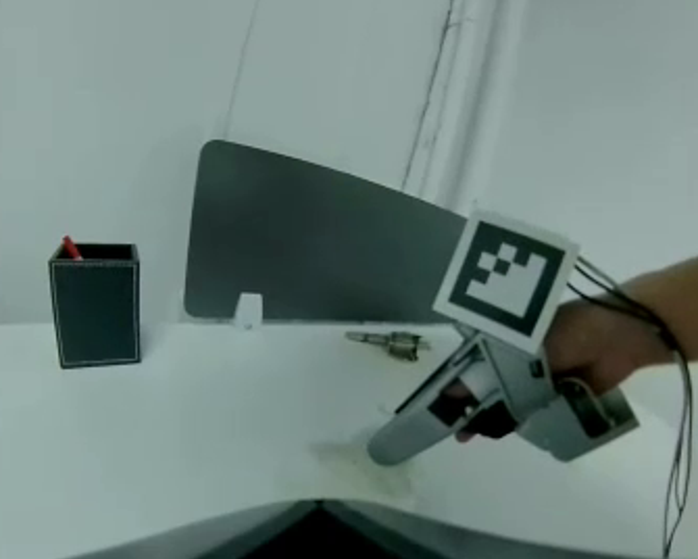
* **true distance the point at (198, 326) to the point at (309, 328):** 7.0 inches
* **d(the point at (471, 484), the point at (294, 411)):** 7.6 inches
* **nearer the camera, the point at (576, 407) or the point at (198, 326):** The point at (576, 407)
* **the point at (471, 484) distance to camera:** 10.2 inches
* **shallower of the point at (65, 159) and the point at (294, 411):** The point at (294, 411)
